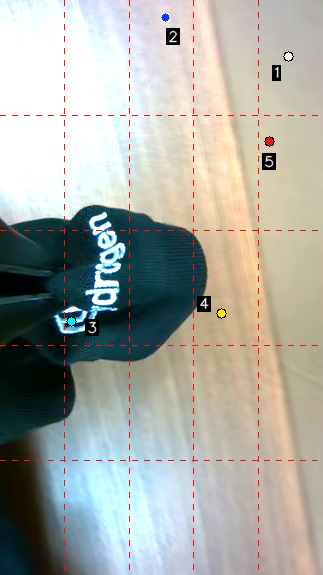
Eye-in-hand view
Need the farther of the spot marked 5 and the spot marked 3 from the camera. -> From the camera's viewpoint, the farther of the spot marked 5 and the spot marked 3 is the spot marked 5.
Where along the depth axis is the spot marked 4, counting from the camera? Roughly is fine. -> The estimated depth of the spot marked 4 from the camera is 238 millimetres.
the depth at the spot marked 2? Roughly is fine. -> From where the picture was taken, the spot marked 2 is about 218 millimetres away.
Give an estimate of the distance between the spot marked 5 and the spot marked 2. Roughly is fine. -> The spot marked 5 and the spot marked 2 sit about 126 millimetres from each other.
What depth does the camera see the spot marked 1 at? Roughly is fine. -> The camera is separated from the spot marked 1 by 172 millimetres.
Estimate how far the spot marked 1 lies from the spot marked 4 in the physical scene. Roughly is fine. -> The spot marked 4 and the spot marked 1 are 174 millimetres apart.
